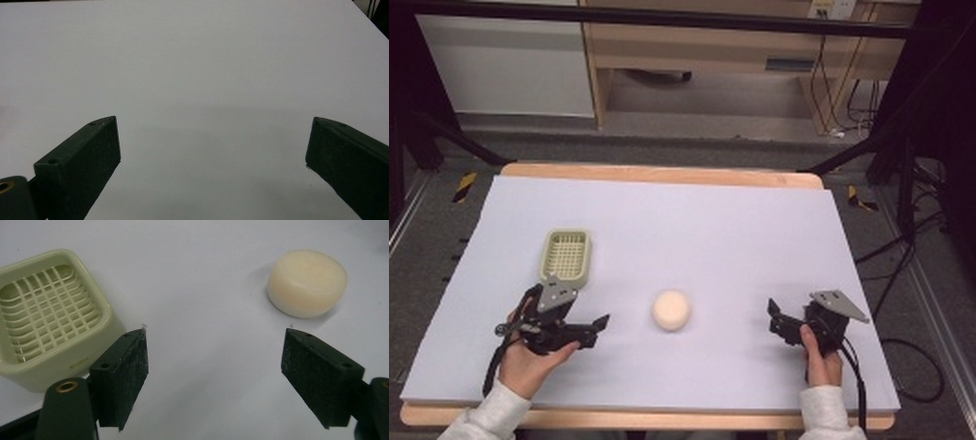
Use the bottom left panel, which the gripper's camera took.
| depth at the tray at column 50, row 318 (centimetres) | 17 |
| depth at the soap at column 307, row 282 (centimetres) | 17 |
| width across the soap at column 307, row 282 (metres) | 0.06 |
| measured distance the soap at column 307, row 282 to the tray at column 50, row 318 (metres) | 0.22 |
